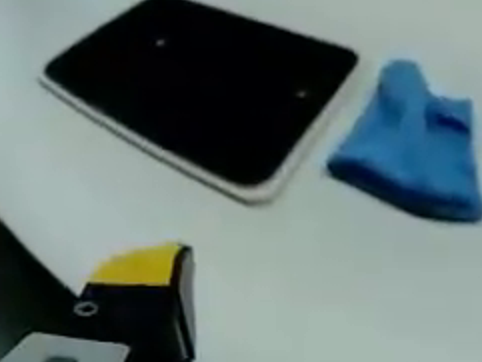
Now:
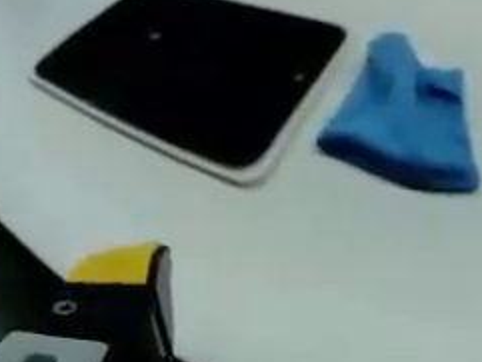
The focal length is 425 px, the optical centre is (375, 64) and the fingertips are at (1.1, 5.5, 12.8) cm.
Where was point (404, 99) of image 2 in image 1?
[414, 127]
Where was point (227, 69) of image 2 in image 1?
[237, 85]
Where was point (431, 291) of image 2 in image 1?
[431, 316]
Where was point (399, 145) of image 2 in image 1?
[406, 172]
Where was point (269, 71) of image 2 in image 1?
[280, 90]
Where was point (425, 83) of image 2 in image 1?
[434, 111]
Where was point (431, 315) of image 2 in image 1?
[430, 340]
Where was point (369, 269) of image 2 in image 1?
[372, 292]
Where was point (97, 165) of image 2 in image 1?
[103, 172]
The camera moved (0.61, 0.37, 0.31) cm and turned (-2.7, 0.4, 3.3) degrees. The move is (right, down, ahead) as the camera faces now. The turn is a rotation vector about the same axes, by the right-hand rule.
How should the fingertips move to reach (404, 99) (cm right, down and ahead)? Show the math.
Match in image 1: (414, 127)
Lens distortion: small
Without the rotation = (414, 127) rotated by (2.7, -0.4, -3.3) degrees = (414, 104)
Parallax in x = 414 - 404 = 10 px
Pixels from centre = 414 - 375 = 39 px
Depth = (focal length * move right - pixels from centre * move ahead) / parallax = (425 * 0.61 - 39 * 0.31) / 10 = (259.25 - 12.09) / 10 = 247.16 / 10 = 24.7 cm
Right of the camera = (x - centre x) * depth / focal length = (404 - 375) * 24.7 / 425 = 1.7 cm
Down from the camera = (y - centre y) * depth / focal length = (99 - 64) * 24.7 / 425 = 2.0 cm
Offset = (right, down, depth) - fingertips = (1.7, 2.0, 24.7) - (1.1, 5.5, 12.8) = (0.6, -3.5, 11.9) cm
Between the fingers? no
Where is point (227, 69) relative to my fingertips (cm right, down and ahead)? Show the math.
Match in image 1: (237, 85)
Lens distortion: small
Without the rotation = (237, 85) rotated by (2.7, -0.4, -3.3) degrees = (235, 73)
Parallax in x = 235 - 227 = 8 px, too small to triangulate
Depth by eye ~ 28.4 cm
Right of the camera ~ -10.4 cm
Down from the camera ~ 0.3 cm
Offset = (right, down, depth) - fingertips = (-10.4, 0.3, 28.4) - (1.1, 5.5, 12.8) = (-11.5, -5.2, 15.6) cm
Between the fingers? no
